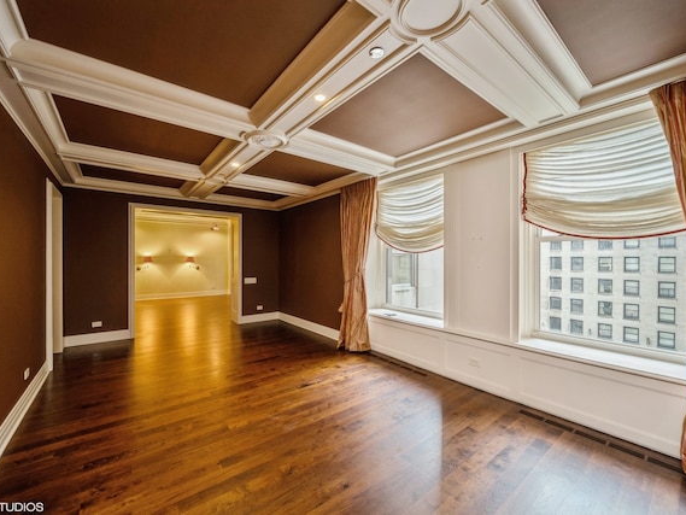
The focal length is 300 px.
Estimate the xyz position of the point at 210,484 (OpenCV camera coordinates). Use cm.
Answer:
(-82, 139, 184)

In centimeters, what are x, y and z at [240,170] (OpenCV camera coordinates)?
(-133, -112, 387)

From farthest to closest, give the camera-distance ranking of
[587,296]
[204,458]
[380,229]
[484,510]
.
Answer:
[380,229], [587,296], [204,458], [484,510]

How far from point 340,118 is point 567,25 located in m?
1.63

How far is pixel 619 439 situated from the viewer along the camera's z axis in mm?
2417

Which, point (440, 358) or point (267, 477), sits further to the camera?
point (440, 358)

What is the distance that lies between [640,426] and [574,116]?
2440 mm

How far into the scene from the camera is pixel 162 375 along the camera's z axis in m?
3.48

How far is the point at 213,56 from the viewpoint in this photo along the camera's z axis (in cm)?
184

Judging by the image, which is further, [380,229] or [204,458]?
[380,229]

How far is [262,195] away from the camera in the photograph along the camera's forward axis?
5908 millimetres

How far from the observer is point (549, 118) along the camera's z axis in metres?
2.61

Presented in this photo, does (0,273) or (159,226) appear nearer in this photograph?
(0,273)

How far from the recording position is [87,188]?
4717mm

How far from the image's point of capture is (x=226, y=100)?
2.39 meters

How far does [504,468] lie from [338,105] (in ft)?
9.09

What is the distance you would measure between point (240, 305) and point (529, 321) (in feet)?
16.6

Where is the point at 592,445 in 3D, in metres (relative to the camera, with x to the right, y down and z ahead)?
(1.85, 1.40, 2.34)

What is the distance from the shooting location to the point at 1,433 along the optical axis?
2078 millimetres

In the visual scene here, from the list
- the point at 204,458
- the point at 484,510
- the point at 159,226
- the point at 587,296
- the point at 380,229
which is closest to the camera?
the point at 484,510

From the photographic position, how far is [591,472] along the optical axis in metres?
2.05

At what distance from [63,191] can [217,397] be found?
13.8ft

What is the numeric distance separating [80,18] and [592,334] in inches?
168
